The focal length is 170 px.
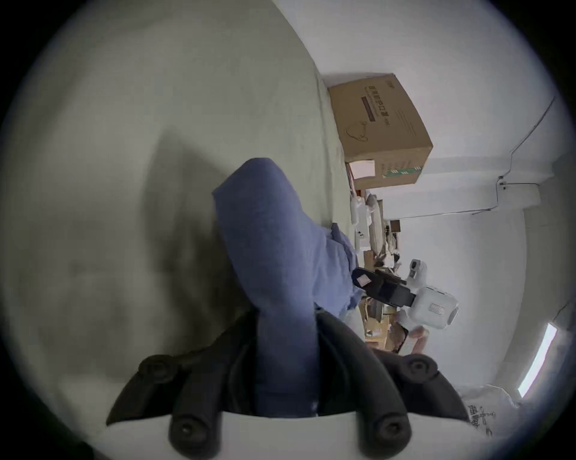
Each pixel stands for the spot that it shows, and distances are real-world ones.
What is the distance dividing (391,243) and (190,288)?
3.191m

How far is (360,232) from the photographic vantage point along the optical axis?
2.613 feet

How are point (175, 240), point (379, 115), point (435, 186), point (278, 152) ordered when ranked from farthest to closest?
1. point (435, 186)
2. point (379, 115)
3. point (278, 152)
4. point (175, 240)

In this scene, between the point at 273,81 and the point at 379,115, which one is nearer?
the point at 273,81

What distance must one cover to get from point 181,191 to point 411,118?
106.8 cm

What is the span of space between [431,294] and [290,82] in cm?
45.6

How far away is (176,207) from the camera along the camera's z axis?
74mm

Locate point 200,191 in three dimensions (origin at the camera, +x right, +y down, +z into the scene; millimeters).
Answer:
(-50, -22, 88)

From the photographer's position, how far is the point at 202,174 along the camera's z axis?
0.295 ft

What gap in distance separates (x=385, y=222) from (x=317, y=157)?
287.0cm

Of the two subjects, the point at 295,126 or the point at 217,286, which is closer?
the point at 217,286

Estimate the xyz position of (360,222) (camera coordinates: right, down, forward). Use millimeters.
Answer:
(376, -44, 838)

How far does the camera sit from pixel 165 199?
6.9cm

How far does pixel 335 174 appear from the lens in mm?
463

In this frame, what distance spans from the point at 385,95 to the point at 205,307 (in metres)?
1.202

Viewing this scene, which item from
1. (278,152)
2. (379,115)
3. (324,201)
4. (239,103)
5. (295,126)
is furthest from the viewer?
(379,115)

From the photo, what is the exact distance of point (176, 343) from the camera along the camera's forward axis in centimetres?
6.3

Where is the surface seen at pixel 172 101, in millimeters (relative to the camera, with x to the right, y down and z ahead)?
(-67, -75, 65)

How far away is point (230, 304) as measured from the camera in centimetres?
10.0

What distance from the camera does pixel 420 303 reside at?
21.9 cm

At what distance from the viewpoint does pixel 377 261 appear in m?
1.651

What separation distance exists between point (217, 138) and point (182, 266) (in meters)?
0.085

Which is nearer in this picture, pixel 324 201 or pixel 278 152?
pixel 278 152
